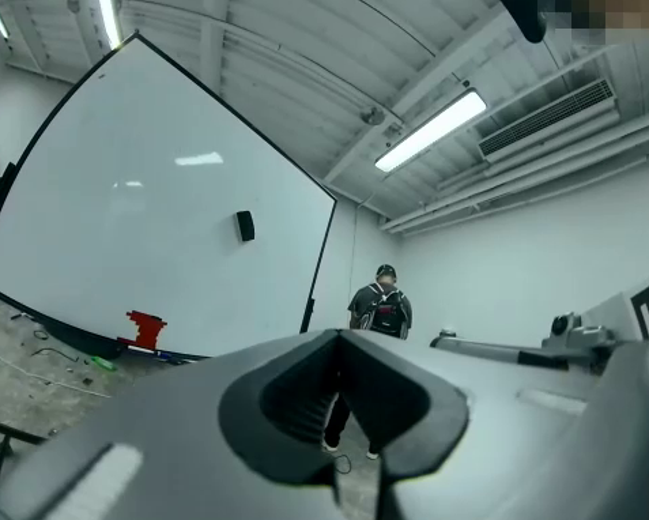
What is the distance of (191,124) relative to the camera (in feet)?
1.65

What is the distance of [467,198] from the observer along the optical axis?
182.6 centimetres

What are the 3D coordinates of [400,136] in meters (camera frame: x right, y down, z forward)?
(0.723, -1.171, 1.664)

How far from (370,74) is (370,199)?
1710 mm

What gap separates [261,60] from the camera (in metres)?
1.25

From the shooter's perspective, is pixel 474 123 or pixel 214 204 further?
pixel 474 123

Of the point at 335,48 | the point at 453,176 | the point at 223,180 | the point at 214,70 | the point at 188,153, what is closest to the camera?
the point at 188,153

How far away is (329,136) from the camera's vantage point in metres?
1.98

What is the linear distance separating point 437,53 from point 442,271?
2.26 meters

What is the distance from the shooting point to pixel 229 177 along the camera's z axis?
0.63m

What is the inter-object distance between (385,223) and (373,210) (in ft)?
1.09

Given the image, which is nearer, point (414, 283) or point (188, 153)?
point (188, 153)

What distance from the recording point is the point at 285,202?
81.0cm

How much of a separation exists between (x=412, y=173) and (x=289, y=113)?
1.54 meters

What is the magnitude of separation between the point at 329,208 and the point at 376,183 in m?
1.77

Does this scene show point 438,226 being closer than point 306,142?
No

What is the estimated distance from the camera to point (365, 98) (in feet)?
3.94

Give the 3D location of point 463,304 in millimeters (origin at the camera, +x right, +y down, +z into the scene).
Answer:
(1513, 528, 1989)

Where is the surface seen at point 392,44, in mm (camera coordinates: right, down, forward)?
(445, -1466, 907)

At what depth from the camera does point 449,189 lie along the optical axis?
202.3cm

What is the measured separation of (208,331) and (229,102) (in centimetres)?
235.2

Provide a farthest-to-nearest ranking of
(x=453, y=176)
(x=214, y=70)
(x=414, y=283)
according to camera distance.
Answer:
1. (x=414, y=283)
2. (x=453, y=176)
3. (x=214, y=70)

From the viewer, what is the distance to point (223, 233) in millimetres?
638
